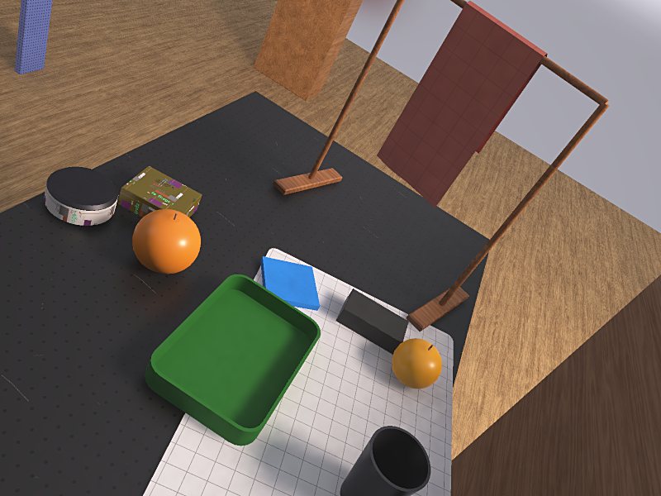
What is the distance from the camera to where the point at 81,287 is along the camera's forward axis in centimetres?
63.2

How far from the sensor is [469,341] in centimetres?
244.8

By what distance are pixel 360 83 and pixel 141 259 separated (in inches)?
17.61

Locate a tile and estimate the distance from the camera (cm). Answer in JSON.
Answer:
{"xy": [290, 282], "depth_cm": 77.5}

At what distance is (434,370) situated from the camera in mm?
705

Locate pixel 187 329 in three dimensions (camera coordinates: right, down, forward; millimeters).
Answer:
(-167, 96, 646)

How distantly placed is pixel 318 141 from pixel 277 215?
308mm

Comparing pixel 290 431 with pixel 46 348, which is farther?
pixel 290 431

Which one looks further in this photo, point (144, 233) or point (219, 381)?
point (144, 233)

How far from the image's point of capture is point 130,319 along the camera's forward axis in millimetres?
629

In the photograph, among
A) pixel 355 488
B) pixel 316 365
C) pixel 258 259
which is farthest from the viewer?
pixel 258 259

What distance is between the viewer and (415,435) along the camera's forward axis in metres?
0.682

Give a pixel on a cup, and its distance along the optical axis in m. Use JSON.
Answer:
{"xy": [392, 462], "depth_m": 0.580}

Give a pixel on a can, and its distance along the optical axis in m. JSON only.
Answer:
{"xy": [80, 196], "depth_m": 0.687}

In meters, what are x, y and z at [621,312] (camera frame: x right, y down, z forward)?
(0.597, 0.131, 1.127)

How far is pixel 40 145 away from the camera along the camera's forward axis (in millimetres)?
2181

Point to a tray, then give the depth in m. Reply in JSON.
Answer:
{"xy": [233, 359], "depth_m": 0.644}

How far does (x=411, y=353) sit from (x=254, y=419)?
223mm

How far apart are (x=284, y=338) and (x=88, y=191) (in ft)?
1.022

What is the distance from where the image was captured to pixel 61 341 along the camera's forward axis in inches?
22.54

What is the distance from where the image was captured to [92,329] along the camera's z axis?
0.599m
